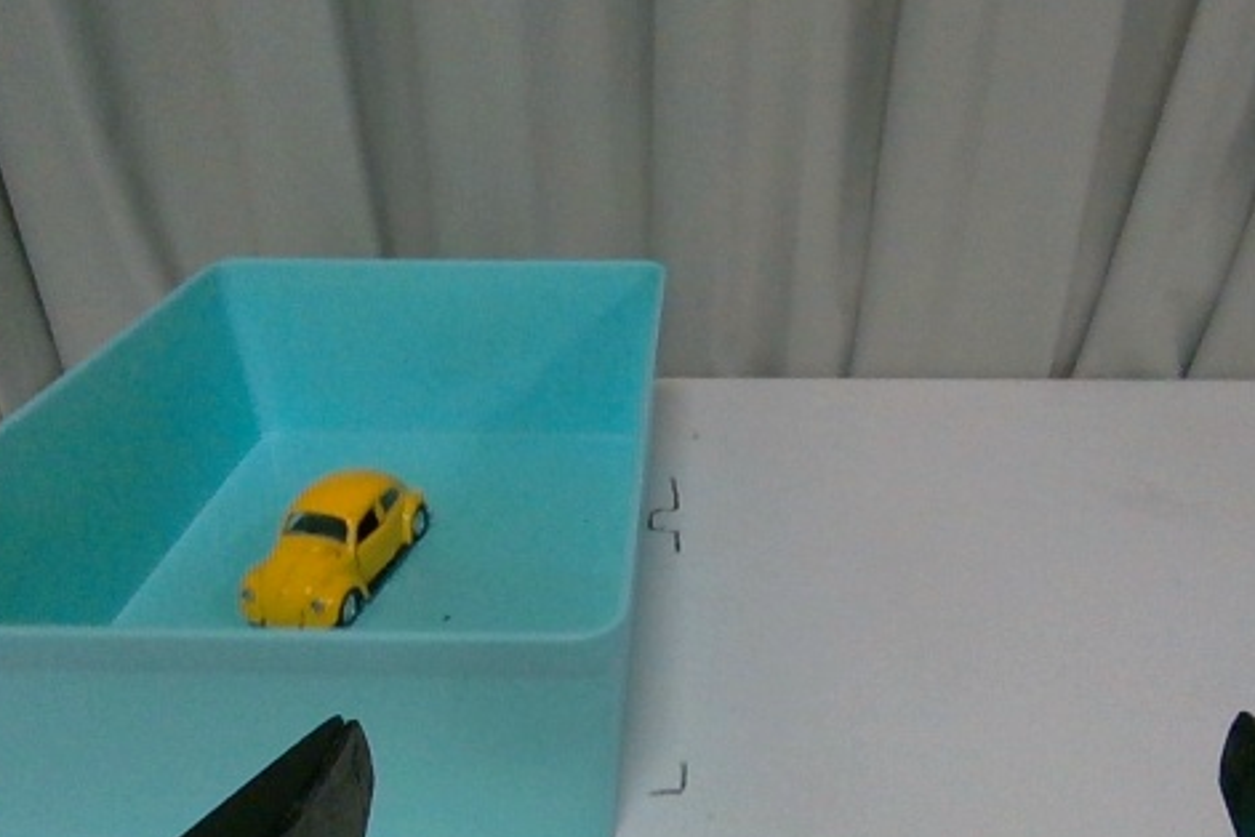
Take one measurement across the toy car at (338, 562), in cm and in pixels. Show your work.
True size: about 4.6 cm
Edge pixels: (283, 524), (372, 586)
Apparent size = sqrt((372 - 283)^2 + (586 - 524)^2) = 108 px
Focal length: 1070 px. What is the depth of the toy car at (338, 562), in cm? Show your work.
Depth = focal length * true size / apparent size = 1070 * 4.6 / 108 = 45.6 cm
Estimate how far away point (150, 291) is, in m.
0.59
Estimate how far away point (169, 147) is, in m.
0.56
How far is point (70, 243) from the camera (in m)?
0.57
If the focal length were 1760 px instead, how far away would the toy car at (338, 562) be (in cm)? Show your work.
Depth = focal length * true size / apparent size = 1760 * 4.6 / 108 = 75.0 cm
